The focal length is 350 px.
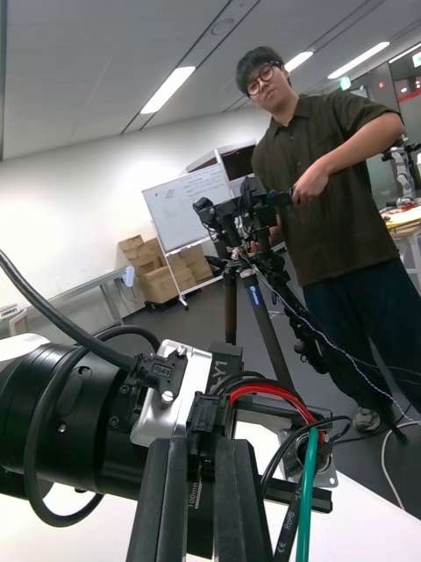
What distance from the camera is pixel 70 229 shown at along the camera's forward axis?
184.53 inches

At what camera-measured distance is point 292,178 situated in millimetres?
1374

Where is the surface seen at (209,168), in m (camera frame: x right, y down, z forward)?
(0.047, -1.519, 4.601)

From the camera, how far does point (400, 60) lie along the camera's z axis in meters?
4.726

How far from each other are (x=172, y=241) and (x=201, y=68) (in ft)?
6.817

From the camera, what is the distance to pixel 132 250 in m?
4.827

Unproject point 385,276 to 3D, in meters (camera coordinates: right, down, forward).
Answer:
(0.687, -0.022, 1.311)

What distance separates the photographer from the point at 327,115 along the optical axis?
1.276 meters

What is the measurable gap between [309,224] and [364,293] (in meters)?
0.351

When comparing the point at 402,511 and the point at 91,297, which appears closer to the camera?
the point at 402,511

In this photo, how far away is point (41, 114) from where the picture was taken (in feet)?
12.225

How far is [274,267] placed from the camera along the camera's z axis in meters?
0.971

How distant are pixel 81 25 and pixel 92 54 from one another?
1.341ft

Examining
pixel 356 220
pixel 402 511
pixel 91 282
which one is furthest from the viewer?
pixel 91 282

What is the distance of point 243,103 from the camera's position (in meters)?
5.712

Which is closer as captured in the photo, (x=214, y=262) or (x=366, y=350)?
(x=366, y=350)

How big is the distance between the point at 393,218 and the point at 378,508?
1.800 m

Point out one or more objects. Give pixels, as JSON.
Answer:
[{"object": "small black plug", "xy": [205, 410]}]
